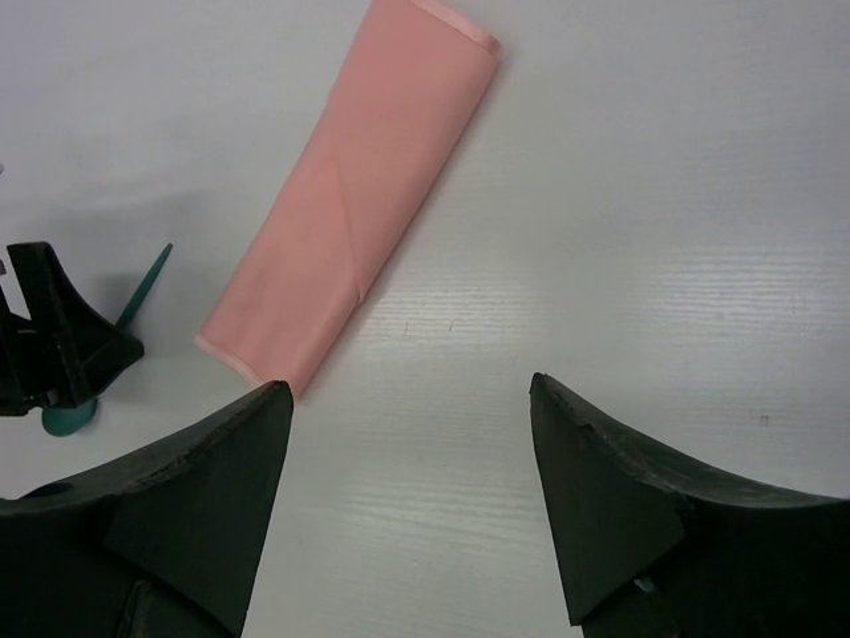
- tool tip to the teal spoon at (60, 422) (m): 0.39
